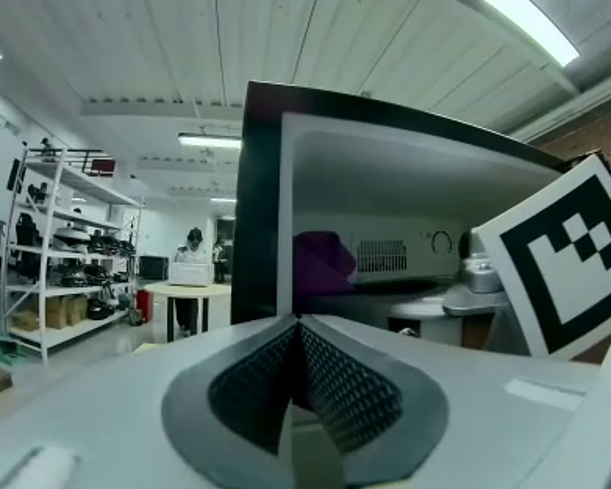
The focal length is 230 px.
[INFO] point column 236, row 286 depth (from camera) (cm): 11.0
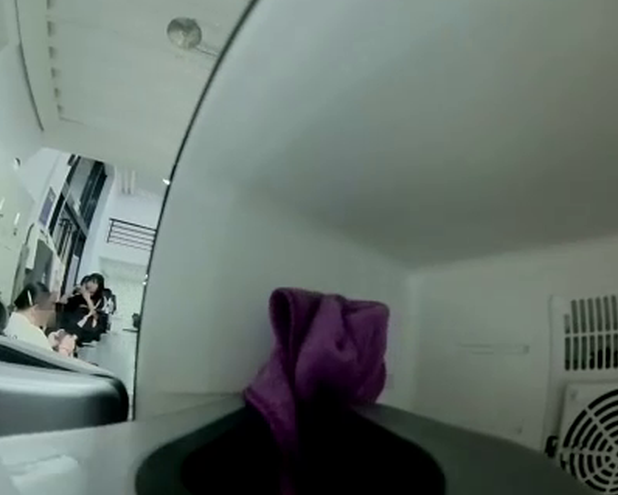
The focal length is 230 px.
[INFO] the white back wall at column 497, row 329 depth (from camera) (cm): 14.2
